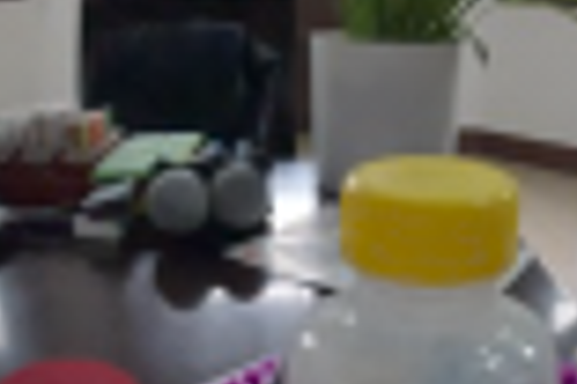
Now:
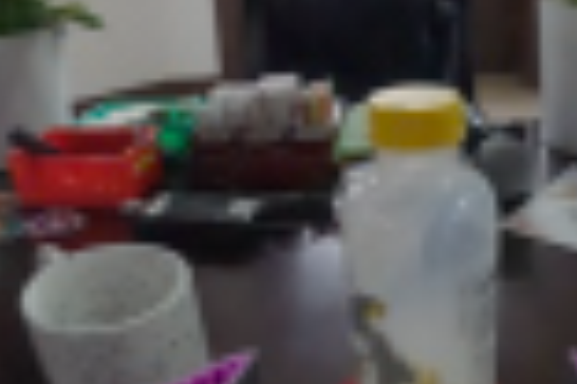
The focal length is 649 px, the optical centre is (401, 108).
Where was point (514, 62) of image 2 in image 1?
hidden
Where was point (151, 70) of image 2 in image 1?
[22, 111]
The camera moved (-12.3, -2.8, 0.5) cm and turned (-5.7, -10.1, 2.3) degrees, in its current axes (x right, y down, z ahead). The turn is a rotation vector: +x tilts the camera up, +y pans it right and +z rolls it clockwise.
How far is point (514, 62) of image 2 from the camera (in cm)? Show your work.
Match in image 1: hidden, so can't triangulate
Depth by eye ≈ 389.7 cm
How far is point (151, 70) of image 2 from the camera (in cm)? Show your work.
Match in image 1: (22, 111)
Lens distortion: too large to triangulate
Depth by eye ≈ 358.0 cm
